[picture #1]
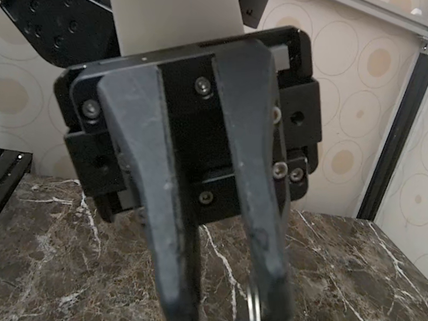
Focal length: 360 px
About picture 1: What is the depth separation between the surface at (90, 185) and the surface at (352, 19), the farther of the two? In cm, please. 53.4 cm.
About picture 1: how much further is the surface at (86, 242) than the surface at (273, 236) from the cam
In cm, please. 43.9 cm.
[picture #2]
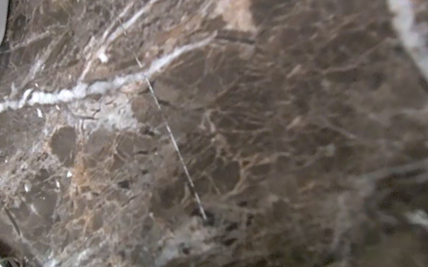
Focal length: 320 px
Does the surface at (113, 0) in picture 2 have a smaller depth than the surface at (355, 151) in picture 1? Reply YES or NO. YES.
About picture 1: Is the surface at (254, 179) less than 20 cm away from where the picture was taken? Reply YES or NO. YES.
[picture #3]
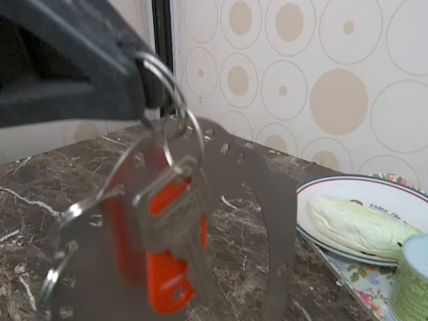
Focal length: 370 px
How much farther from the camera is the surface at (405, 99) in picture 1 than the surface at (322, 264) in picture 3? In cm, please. 35.4 cm.
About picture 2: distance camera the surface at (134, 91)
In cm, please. 11.2 cm.
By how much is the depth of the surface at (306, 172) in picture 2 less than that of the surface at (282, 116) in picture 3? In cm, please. 63.7 cm.
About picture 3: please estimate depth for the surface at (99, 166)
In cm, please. 64.4 cm.
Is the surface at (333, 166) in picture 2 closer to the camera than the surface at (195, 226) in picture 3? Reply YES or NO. YES.
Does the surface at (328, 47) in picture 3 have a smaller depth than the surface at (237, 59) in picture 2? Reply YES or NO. NO.
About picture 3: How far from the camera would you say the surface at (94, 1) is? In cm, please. 10.3 cm.
